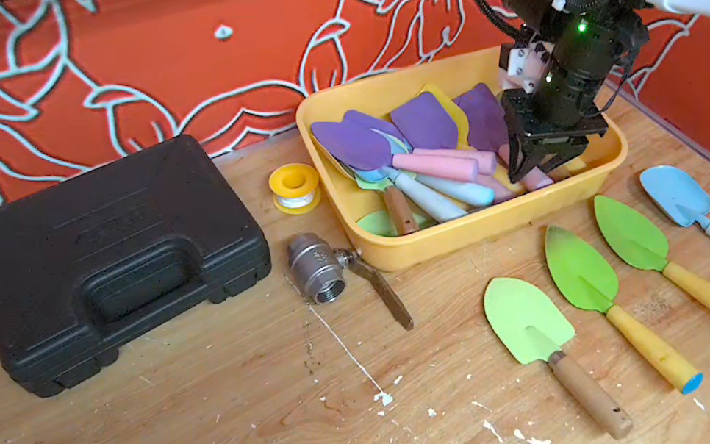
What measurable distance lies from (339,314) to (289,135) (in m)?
0.282

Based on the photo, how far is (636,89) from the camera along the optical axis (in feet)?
2.613

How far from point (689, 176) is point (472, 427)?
1.394 feet

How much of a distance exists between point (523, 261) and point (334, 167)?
248 mm

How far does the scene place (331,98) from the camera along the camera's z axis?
0.635m

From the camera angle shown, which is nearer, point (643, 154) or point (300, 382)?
point (300, 382)

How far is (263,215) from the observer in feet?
1.976

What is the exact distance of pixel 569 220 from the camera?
577 millimetres

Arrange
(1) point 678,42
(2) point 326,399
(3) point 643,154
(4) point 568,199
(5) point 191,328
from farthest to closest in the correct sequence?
(1) point 678,42, (3) point 643,154, (4) point 568,199, (5) point 191,328, (2) point 326,399

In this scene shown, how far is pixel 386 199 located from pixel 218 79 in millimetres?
251

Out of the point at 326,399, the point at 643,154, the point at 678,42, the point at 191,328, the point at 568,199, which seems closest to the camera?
the point at 326,399

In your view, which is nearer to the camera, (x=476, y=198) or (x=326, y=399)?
(x=326, y=399)

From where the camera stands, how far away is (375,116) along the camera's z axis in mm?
668

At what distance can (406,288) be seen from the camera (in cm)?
52.6

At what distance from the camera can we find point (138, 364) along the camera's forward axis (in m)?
0.484

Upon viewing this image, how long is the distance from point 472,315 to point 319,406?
0.581ft

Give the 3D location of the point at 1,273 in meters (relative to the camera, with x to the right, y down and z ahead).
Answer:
(-0.313, 0.045, 0.478)

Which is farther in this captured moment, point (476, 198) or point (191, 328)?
point (476, 198)

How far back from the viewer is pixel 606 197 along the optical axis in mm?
603

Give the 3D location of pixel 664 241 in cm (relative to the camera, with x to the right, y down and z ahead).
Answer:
(36.2, 2.1, 54.3)

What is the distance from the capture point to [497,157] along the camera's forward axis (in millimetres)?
604

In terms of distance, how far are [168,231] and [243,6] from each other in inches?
10.34

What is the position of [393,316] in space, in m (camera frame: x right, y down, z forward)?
(0.042, 0.092, 0.503)
